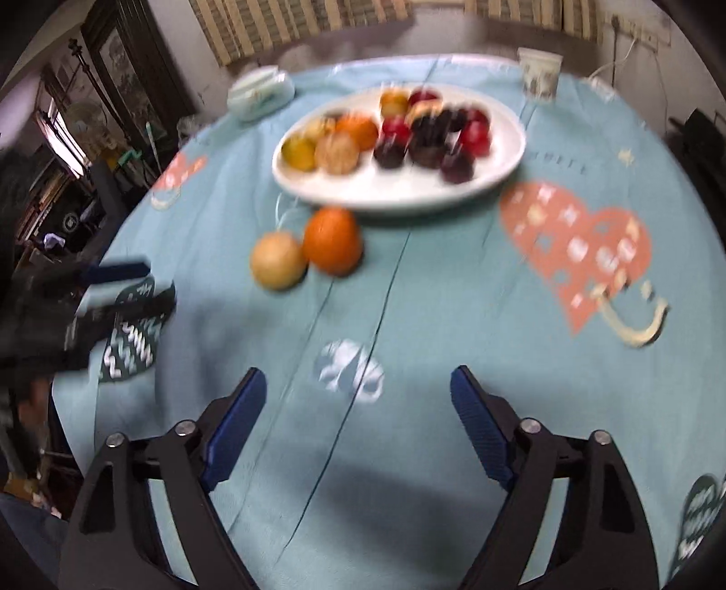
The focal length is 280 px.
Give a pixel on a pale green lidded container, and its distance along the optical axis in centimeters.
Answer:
[261, 93], 37.5 centimeters

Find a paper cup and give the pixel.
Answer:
(540, 73)

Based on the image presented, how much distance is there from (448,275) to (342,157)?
14.3 centimetres

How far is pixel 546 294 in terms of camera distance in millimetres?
155

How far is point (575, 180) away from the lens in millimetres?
190

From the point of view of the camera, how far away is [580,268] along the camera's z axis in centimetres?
15.4

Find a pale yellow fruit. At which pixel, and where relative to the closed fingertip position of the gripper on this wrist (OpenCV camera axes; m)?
(278,260), offset (-0.058, -0.062, 0.060)

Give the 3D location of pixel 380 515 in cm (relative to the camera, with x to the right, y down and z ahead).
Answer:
(1.1, 11.8, 11.7)

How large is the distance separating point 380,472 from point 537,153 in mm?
316

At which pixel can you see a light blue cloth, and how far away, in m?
(454, 295), 0.172 m

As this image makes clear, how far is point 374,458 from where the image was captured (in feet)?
0.445

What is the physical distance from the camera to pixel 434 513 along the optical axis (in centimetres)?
11.1

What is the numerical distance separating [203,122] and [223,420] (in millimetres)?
1257

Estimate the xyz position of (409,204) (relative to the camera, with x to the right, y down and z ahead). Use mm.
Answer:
(33, -62, 176)

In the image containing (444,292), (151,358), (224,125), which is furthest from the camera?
(224,125)

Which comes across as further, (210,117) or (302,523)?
(210,117)

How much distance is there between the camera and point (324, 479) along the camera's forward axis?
0.133m

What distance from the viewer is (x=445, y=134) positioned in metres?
0.196

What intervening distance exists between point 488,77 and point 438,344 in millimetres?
469

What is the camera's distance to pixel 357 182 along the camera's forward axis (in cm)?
23.9

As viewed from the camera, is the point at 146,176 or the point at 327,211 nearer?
the point at 327,211

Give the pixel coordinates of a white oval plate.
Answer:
[409,191]
